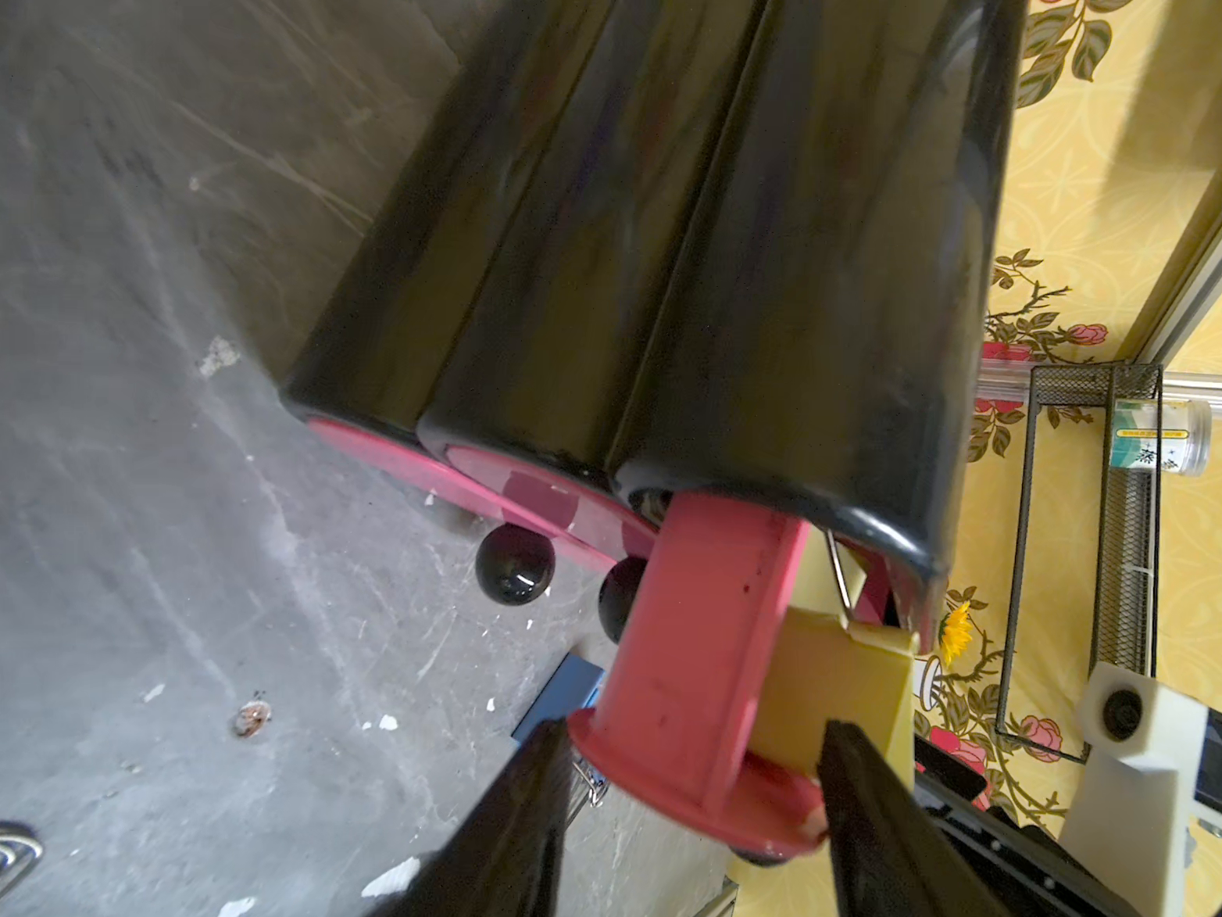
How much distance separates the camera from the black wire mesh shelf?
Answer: 59.5 cm
